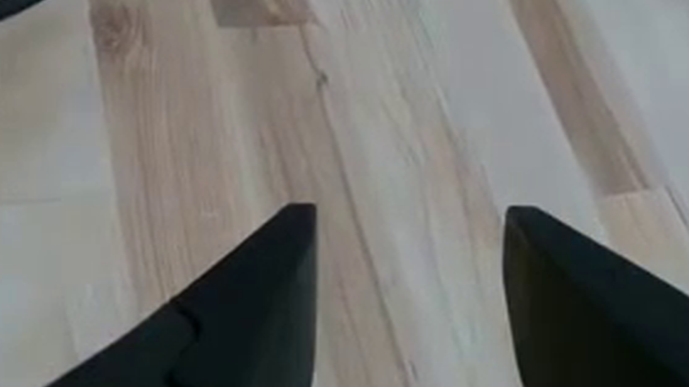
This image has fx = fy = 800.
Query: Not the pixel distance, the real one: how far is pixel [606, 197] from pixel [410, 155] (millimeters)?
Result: 83mm
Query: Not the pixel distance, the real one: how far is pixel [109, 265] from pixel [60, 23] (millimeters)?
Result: 87mm
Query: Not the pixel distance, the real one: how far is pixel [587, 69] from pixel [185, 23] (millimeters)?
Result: 171mm
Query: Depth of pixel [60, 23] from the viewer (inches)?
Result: 10.3in
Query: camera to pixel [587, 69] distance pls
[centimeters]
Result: 33.8cm
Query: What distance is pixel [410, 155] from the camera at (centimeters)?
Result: 28.8cm
